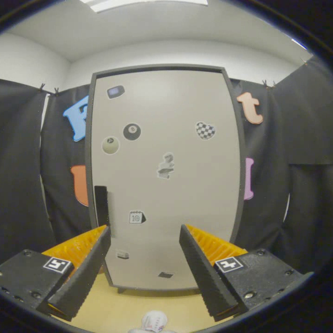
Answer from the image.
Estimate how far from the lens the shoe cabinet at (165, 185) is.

35.1 cm

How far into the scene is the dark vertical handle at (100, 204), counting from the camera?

33.5 cm

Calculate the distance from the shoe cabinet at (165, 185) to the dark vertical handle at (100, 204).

16.9 cm

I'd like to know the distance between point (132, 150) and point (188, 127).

15.2 cm

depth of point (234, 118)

34.5 cm

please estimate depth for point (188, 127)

34.8 cm

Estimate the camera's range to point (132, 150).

34.9 cm

